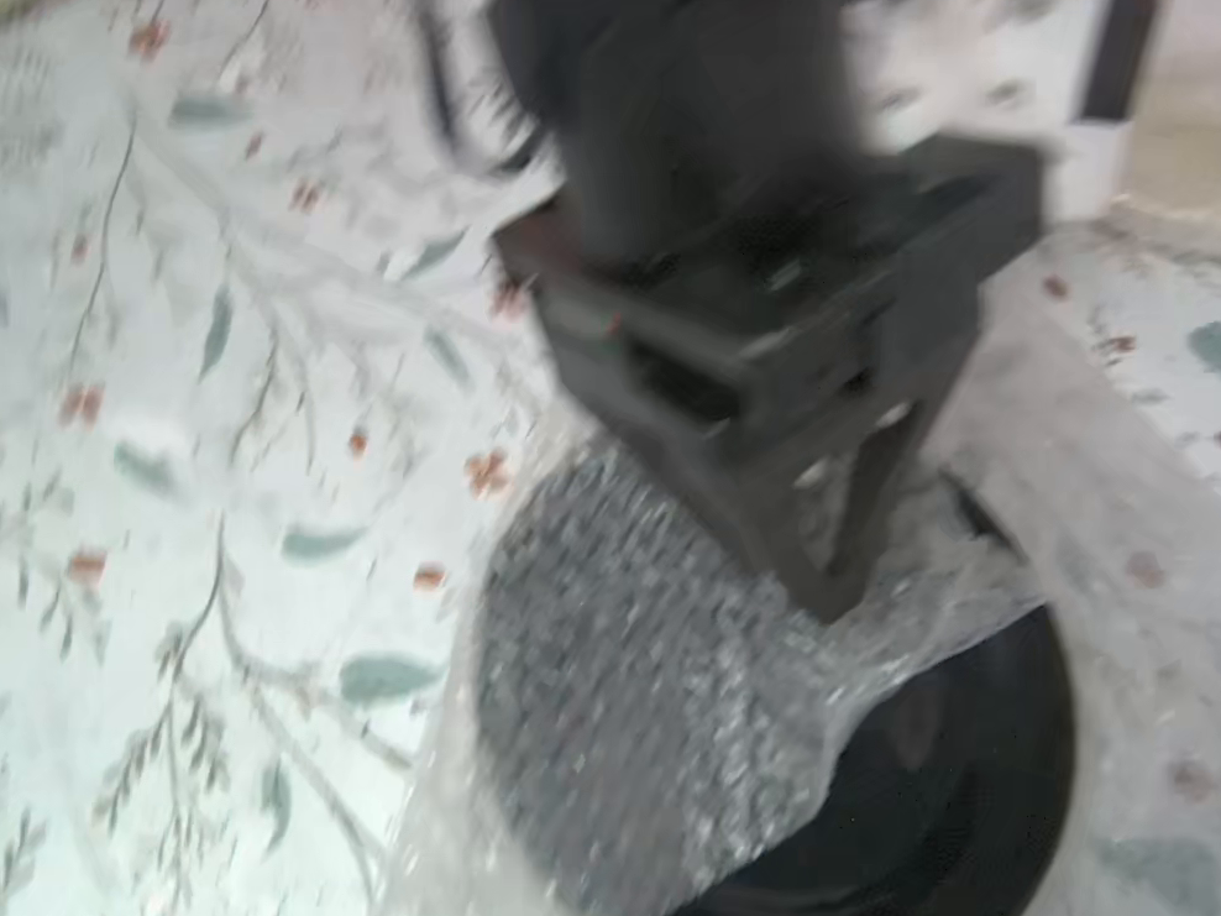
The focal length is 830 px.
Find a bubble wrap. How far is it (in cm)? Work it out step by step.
Position in the image: (667, 701)
Endpoints: (549, 476), (831, 771)
Size in the image = √((831 - 549)² + (771 - 476)²) = 408 px
True size ≈ 11.1 cm
Distance = focal length · true size / size in the image = 830 · 11.1 / 408 = 22.6 cm
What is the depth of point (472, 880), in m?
0.21
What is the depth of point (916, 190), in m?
0.14
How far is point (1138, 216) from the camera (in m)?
0.28
